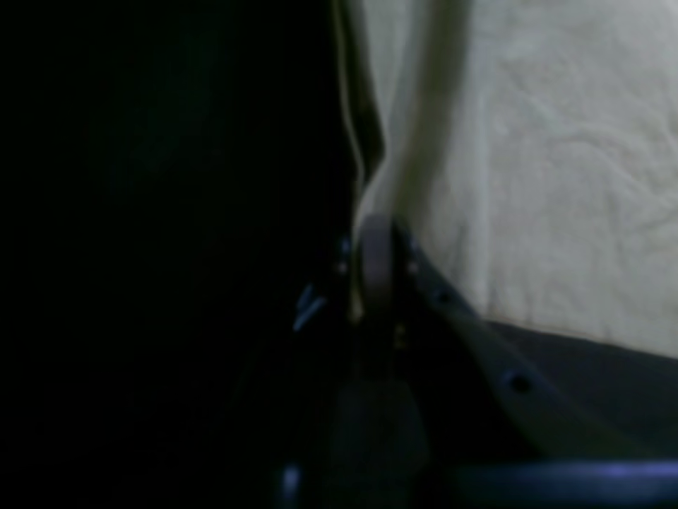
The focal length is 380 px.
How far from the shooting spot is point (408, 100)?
13.4 centimetres

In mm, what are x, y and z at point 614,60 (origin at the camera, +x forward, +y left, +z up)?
(187, -143, 100)

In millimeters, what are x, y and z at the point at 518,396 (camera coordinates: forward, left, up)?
(58, -28, -22)

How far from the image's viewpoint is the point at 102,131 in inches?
3.98

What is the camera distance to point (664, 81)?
0.716ft

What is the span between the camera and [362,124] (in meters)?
0.12

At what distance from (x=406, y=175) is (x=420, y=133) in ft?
0.06

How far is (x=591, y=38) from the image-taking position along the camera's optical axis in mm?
180

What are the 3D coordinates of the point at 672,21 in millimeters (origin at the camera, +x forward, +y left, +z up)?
(229, -215, 150)

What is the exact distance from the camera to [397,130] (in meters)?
0.13

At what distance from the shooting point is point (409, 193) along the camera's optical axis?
13.2cm

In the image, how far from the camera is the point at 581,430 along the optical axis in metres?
0.05

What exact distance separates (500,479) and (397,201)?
9.9cm

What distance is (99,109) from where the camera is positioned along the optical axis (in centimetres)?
10.1
